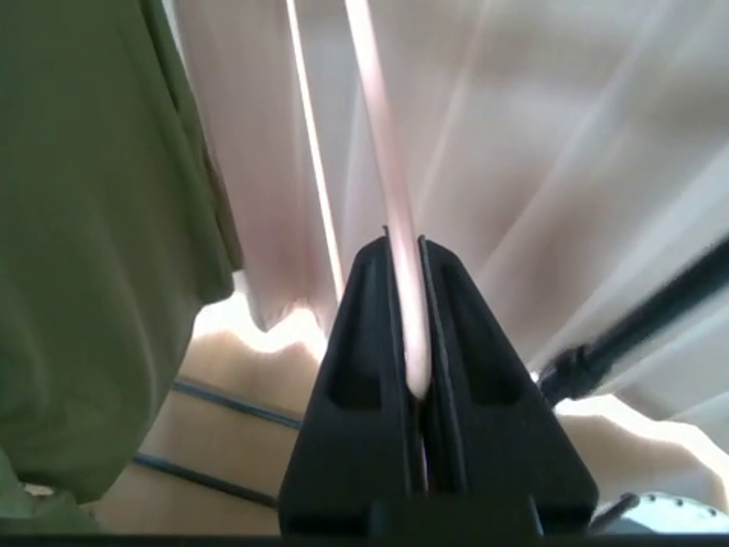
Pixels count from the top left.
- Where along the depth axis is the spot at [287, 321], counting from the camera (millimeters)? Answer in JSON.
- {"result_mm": 1062}
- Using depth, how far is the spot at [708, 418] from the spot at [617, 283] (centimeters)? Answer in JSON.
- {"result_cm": 51.8}
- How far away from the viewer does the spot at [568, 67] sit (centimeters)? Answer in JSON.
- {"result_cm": 43.9}
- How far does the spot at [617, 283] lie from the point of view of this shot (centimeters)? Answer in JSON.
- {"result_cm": 75.9}
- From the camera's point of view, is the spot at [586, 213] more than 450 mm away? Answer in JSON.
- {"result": true}
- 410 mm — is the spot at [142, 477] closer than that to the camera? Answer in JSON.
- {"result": false}
